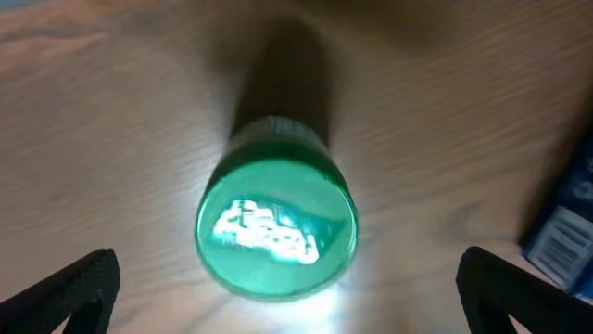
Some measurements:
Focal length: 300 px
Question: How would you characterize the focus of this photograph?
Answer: The photograph is somewhat blurry, with little fine detail visible.

Question: Report the depth value at the point at [466, 139]. No need to be exact.
Answer: approx. 20 centimeters

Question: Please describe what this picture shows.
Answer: The picture shows a glossy, round, green-topped object standing on a brown, wood-like surface, with a dark object partly visible at the right edge and black gripper tips in the lower corners.

Question: I'm wondering how far the glossy round green lid at [276, 235] is from the point at [170, 162]. No need to be exact.
Answer: approx. 11 centimeters

Question: Estimate the camera's range to the point at [144, 186]. No need to be exact.
Answer: approx. 20 centimeters

Question: What's the spatial distance between the point at [466, 139] and the point at [42, 237]? No need to be exact.
Answer: approx. 30 centimeters

